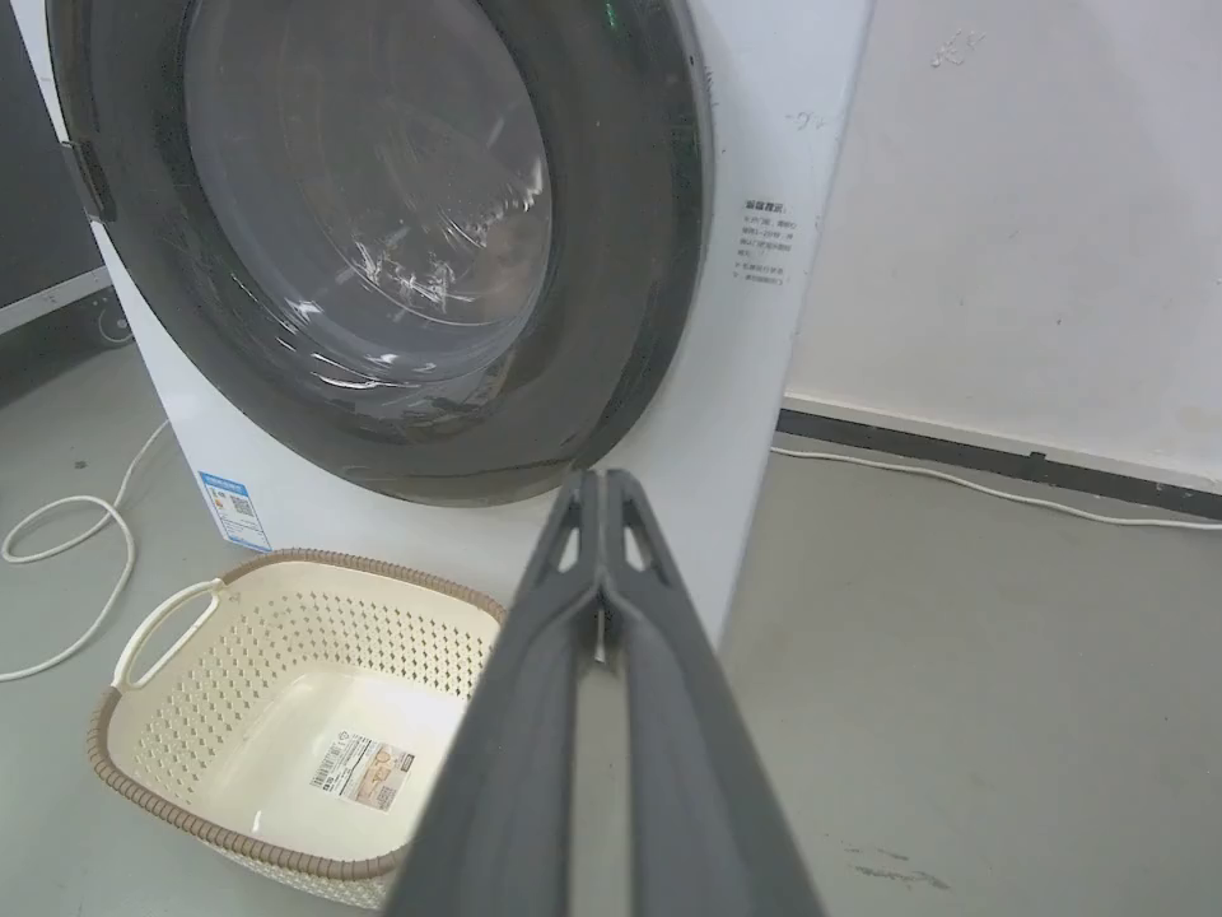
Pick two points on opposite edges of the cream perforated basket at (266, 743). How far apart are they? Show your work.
Real size ~ 25.5 cm
Edges: (221, 852), (345, 555)
Size in pixels = sqrt((345 - 221)**2 + (852 - 555)**2) = 322 px
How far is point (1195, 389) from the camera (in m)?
0.800
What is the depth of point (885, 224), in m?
0.817
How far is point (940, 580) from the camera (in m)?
0.789
